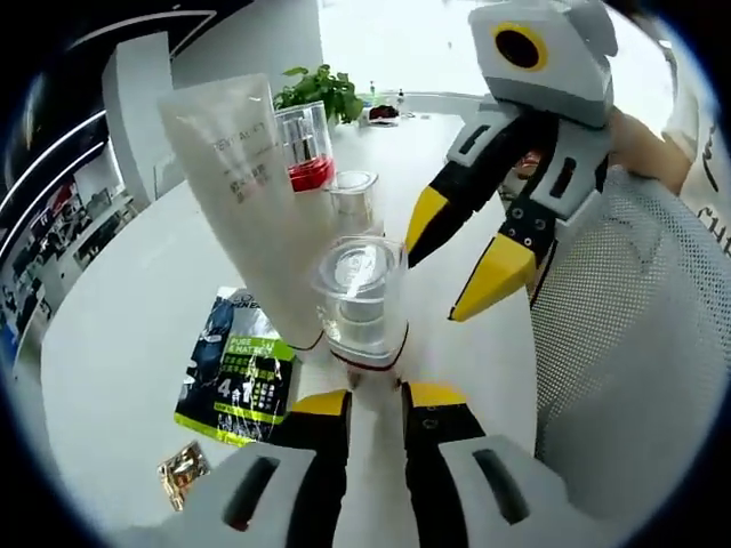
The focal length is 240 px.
(1) how far between the potted plant at (321, 89) and the red collar at (310, 175)
Report lengths in cm. Format: JSON
Solution: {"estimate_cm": 85.7}
(2) Between the tall white tube at (247, 194) and the spot at pixel (480, 298), what's the distance, in cm? Format: JSON
Solution: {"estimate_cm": 10.8}
(3) Which has the lower depth value, the potted plant at (321, 89) or the spot at pixel (304, 373)? Format: JSON
Solution: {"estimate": "spot at pixel (304, 373)"}
(4) Depth estimate for the tall white tube at (247, 194), please. Report lengths in cm. Format: JSON
Solution: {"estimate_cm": 8.2}
(5) From where this photo was taken, how far away is the red collar at (310, 175), in cm? Format: JSON
Solution: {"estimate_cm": 12.1}
(6) How much farther from the camera is the spot at pixel (184, 329) than the spot at pixel (328, 360), in cm? Format: JSON
Solution: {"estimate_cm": 2.9}
(7) how far the spot at pixel (184, 329) from the spot at pixel (543, 301)
Report lengths in cm. Format: JSON
Solution: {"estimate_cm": 37.7}
